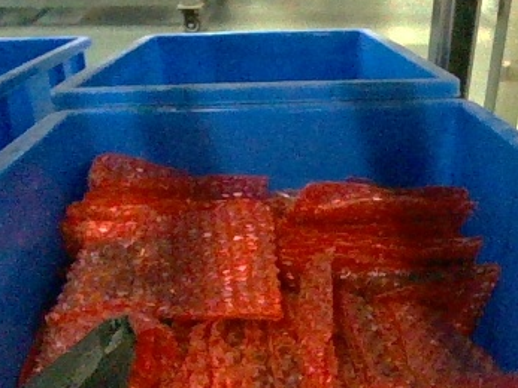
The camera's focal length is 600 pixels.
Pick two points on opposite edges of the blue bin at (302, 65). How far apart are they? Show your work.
Physical size ~ 35.3 cm
Edges: (80, 73), (429, 62)
Apparent size = sqrt((429 - 80)**2 + (73 - 62)**2) = 349 px
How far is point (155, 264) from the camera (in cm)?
38.8
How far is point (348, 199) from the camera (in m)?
0.431
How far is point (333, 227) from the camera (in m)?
0.433
